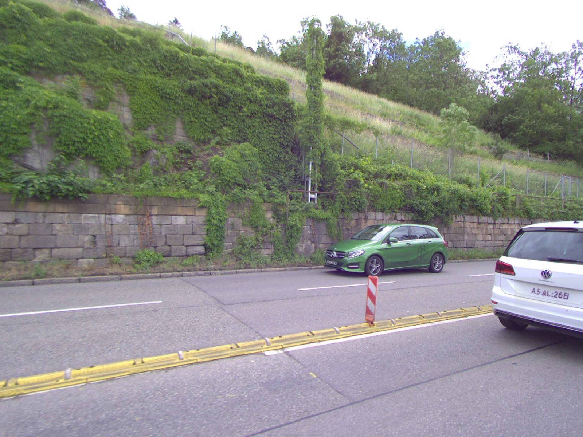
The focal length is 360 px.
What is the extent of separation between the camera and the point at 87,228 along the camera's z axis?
9.54m

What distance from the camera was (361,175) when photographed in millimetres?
14654

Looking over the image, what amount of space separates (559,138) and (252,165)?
1618 inches

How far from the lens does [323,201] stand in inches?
544

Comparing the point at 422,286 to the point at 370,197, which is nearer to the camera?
the point at 422,286

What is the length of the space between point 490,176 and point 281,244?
49.1 feet

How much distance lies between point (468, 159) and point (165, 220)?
21181 millimetres

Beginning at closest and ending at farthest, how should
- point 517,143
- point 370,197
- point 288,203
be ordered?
point 288,203
point 370,197
point 517,143

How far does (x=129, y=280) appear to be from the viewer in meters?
8.98

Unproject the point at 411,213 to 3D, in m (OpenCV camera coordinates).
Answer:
(5.07, -0.19, 15.14)

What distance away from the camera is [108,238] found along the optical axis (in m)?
9.74

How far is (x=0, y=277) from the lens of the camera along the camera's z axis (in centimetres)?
811

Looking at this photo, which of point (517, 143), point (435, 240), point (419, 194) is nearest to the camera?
point (435, 240)

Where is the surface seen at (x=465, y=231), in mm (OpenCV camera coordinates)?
(8249, 581, 16863)

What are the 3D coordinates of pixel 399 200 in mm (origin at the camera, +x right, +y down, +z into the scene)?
(4513, -742, 14976)

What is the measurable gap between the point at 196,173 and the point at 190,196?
3.99 ft

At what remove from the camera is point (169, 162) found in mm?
11685

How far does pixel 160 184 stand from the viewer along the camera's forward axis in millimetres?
10613

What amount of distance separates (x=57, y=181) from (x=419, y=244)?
10368 millimetres

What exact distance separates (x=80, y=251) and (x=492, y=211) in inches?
702

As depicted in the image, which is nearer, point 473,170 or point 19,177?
point 19,177

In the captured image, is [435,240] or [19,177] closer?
[19,177]

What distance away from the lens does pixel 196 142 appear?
42.7ft
